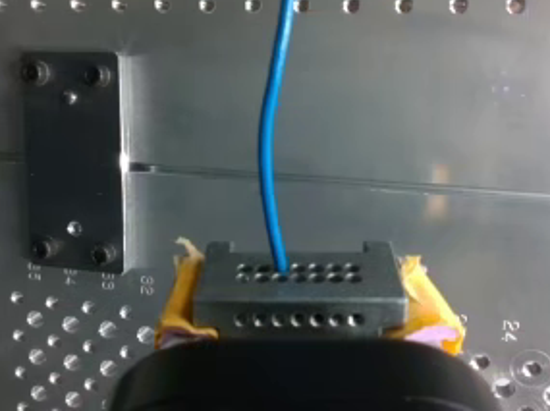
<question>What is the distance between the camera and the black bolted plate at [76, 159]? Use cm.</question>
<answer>26.4</answer>
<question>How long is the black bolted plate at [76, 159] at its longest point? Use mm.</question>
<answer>98</answer>
